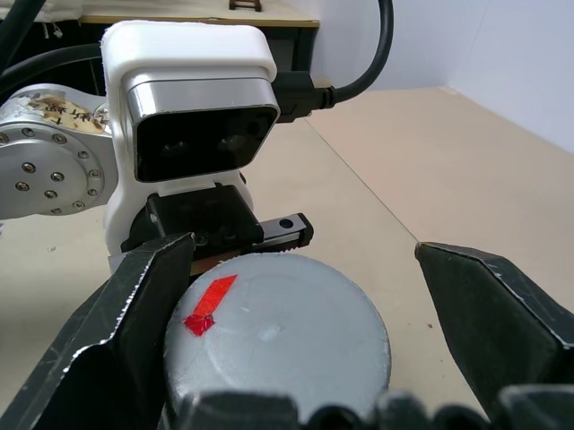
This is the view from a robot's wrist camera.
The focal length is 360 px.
straight-line distance the spot at pixel (15,99) to the spot at pixel (374,333) (centimeters): 18
larger camera distance the spot at pixel (254,290) or the spot at pixel (231,140): spot at pixel (231,140)
the spot at pixel (286,295) → the spot at pixel (239,227) length (centimeters): 6
dist the spot at pixel (364,351) to the spot at pixel (254,290) (centimeters): 3
the spot at pixel (239,227)-the spot at pixel (364,351) closer to camera: spot at pixel (364,351)
farther one between the spot at pixel (374,333) and the spot at pixel (15,99): spot at pixel (15,99)
camera depth of the spot at pixel (286,295) (centimeters): 8
